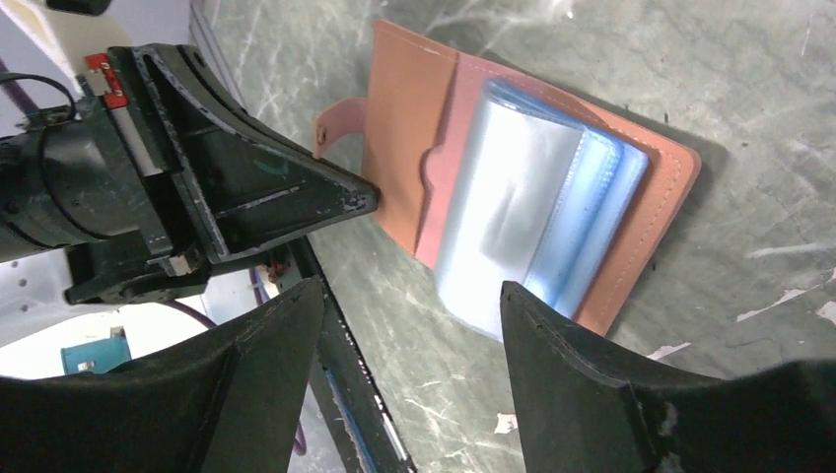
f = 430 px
### The card holder at (428, 78) — how far ahead of the fingertips along the approach axis (m)?
0.090 m

### how much do we shift the wrist sideways to center the fingers on the card holder at (428, 78)
Use m.
right 0.006 m

